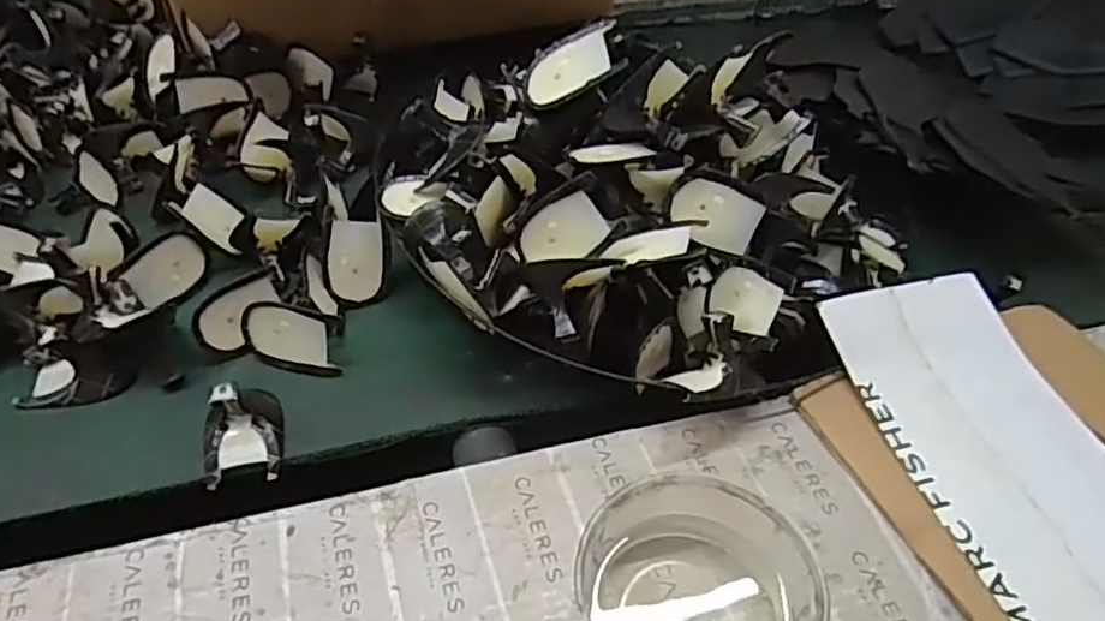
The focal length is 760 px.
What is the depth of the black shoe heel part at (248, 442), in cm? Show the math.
Edge pixels: (216, 385), (216, 489)
Real size ≈ 6.7 cm
Size in pixels = 489 - 385 = 104 px
Depth = focal length * real size / size in pixels = 760 * 6.7 / 104 = 49.0 cm
